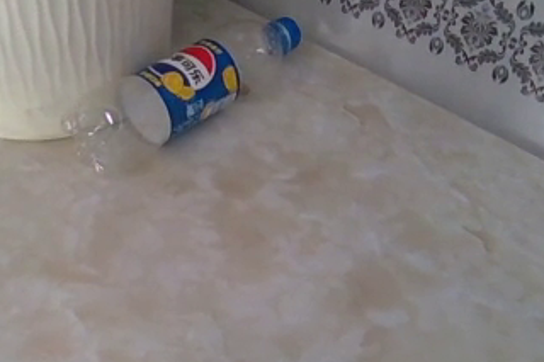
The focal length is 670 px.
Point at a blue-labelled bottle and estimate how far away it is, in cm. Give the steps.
Location: (181, 90)
Edges: (168, 56), (206, 120)
Apparent span = sqrt((206 - 168)^2 + (120 - 56)^2) = 74 px
Real span ≈ 5.8 cm
Depth = focal length * real span / apparent span = 670 * 5.8 / 74 = 52.5 cm
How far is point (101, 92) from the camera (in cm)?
51.5
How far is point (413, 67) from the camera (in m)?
0.593
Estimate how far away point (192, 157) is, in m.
0.530
